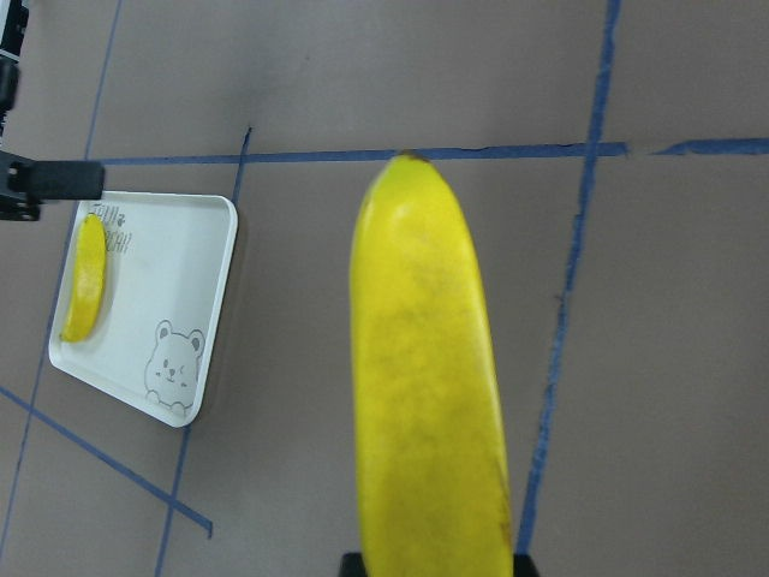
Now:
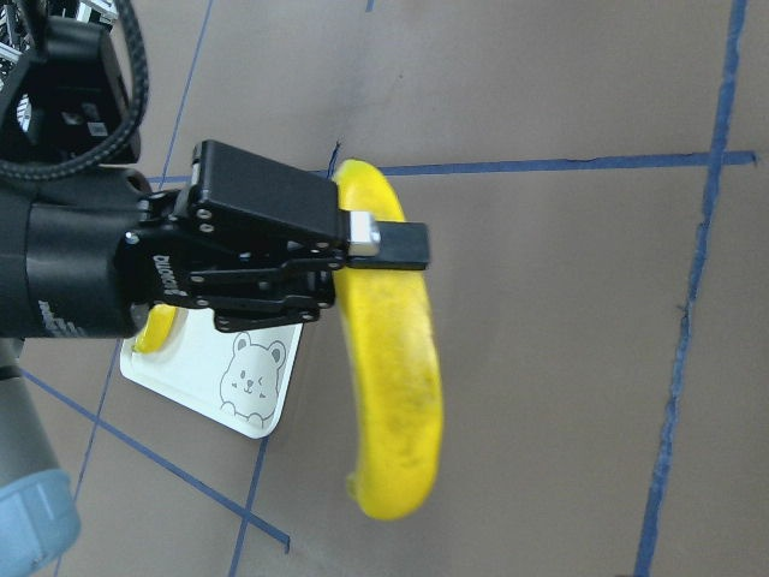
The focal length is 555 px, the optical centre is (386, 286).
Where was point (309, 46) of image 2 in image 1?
[221, 23]
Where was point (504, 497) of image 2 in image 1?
hidden
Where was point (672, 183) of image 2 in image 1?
[553, 174]
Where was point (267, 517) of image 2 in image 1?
[191, 504]
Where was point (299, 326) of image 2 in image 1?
[216, 314]
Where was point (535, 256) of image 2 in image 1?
hidden
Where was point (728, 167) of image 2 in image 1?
[602, 159]
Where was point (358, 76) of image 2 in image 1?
[268, 56]
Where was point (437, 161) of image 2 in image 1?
[342, 148]
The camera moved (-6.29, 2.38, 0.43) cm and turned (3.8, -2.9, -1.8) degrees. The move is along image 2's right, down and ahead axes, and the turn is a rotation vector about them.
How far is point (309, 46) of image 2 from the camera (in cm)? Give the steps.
Match in image 1: (221, 23)
Lens distortion: small
Corrected for the turn = (221, 23) rotated by (-3.8, 2.9, 1.8) degrees = (263, 65)
Disparity in x = 263 - 309 = -46 px
Pixels from centre = 263 - 386 = -123 px
Depth = (focal length × move right - pixels from centre × move ahead) / disparity = (555 × (-6.29) - (-123) × 0.43) / (-46) = (-3490.95 - (-52.89)) / (-46) = -3438.06 / (-46) = 74.7 cm
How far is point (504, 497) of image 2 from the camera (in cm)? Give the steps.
Match in image 1: hidden, so can't triangulate
Depth ≈ 43.9 cm
